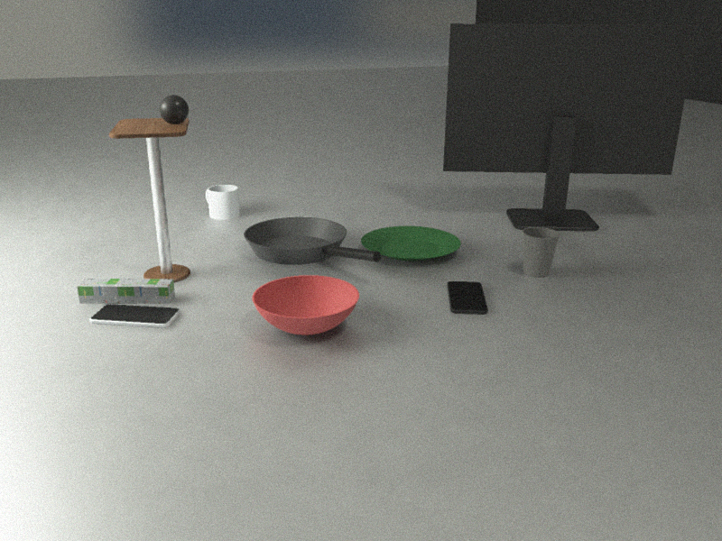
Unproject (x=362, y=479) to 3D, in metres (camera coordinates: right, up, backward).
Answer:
(0.002, -0.256, -0.830)

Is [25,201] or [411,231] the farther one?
[25,201]

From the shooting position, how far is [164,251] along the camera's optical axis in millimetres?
1413

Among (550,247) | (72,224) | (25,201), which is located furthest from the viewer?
(25,201)

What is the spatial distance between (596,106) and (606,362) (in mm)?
842

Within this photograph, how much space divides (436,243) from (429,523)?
94.0cm

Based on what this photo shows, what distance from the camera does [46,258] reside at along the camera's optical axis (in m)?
1.539

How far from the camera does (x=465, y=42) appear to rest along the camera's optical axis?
166.2 cm

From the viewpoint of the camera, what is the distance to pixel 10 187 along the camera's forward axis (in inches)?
83.39

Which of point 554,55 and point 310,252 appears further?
point 554,55

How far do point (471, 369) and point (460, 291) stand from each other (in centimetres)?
29.5

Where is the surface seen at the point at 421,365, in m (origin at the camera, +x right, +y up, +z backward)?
(0.098, -0.153, -1.091)

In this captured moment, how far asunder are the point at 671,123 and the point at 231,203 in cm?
114.9

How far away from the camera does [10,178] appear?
222.6 centimetres

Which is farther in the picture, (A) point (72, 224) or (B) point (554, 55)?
(A) point (72, 224)

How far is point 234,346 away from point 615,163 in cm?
113.8

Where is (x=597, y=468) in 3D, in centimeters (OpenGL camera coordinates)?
(29.6, -24.9, -85.1)

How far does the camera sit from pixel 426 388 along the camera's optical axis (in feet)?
3.370

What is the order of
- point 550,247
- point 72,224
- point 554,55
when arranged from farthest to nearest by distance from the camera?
point 72,224 > point 554,55 > point 550,247

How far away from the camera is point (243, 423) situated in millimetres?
939

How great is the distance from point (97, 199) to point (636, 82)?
151.7cm

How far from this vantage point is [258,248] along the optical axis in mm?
1504

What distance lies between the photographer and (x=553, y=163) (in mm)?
1734
